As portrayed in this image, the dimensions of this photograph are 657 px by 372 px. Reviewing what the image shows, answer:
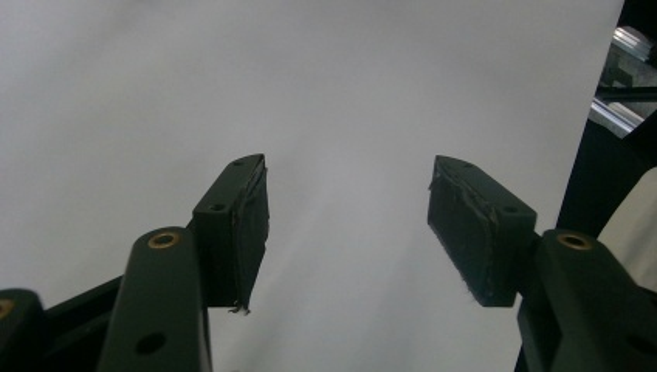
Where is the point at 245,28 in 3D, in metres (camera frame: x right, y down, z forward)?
(-0.053, -0.102, 0.216)

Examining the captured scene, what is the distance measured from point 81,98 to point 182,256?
0.524 ft

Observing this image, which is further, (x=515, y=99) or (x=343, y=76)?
(x=515, y=99)

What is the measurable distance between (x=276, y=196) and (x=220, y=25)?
118mm

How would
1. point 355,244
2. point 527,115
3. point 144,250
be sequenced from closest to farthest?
point 144,250
point 355,244
point 527,115

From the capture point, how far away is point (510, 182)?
0.219m

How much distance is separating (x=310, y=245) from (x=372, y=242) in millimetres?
35

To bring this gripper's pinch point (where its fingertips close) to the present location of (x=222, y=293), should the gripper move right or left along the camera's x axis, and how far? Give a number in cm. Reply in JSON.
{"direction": "left", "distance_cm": 3.1}

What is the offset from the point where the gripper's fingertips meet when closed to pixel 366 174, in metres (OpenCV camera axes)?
(0.018, -0.002, 0.091)

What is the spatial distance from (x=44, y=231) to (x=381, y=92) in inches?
7.79

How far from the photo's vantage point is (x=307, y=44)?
0.222 meters

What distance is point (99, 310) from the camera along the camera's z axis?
2.80 inches

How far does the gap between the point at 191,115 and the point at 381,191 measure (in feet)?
0.383

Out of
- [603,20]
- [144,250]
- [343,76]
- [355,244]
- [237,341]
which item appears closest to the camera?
[144,250]

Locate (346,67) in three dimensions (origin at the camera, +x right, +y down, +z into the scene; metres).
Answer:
(0.012, -0.079, 0.222)

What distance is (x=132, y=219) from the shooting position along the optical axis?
0.164 m

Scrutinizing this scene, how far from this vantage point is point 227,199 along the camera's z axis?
83 mm

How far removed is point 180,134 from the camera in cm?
18.3

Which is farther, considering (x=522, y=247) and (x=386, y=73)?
(x=386, y=73)

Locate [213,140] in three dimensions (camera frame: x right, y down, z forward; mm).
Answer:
(-64, -26, 186)

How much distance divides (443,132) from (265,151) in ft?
0.382

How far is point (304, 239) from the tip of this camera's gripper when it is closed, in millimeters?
80

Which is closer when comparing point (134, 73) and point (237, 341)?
point (237, 341)

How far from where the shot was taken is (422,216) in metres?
0.198

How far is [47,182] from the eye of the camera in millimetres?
161

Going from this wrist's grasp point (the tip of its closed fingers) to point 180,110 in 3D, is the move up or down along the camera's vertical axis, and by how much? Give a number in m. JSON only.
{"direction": "up", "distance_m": 0.038}

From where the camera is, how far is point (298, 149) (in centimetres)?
19.5
